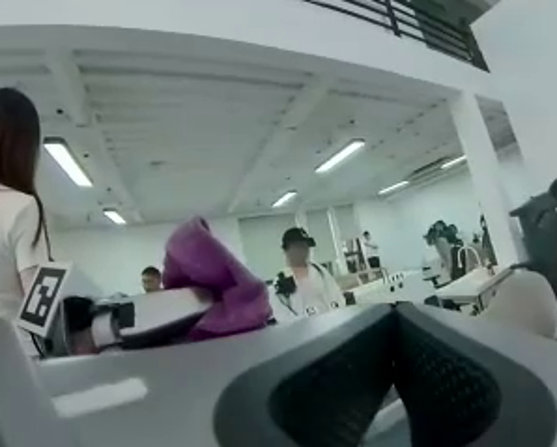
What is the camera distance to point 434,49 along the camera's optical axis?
8.061 ft

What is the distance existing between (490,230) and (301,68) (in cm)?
229.1

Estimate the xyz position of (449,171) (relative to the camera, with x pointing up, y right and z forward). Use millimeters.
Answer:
(939, 3212, 4658)

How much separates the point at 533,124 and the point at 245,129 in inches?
130.60

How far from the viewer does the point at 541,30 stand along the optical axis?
164.0cm

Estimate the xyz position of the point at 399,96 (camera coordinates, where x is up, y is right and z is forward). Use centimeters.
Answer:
(143.7, 128.9, 277.2)

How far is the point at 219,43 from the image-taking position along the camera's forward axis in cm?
159.6

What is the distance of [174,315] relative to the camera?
20.0cm

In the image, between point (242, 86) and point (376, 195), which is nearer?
point (242, 86)

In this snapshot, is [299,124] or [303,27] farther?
[299,124]

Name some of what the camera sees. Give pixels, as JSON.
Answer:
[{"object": "cloth", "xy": [221, 296]}]

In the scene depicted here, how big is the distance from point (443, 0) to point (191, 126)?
4110 mm

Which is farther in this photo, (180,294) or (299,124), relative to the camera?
(299,124)

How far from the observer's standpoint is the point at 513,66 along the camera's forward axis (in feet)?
6.952

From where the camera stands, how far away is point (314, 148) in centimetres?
393.5

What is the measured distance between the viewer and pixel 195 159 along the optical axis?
3.757 metres

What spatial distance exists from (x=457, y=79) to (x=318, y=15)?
1671 millimetres

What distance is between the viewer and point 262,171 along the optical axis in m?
4.374
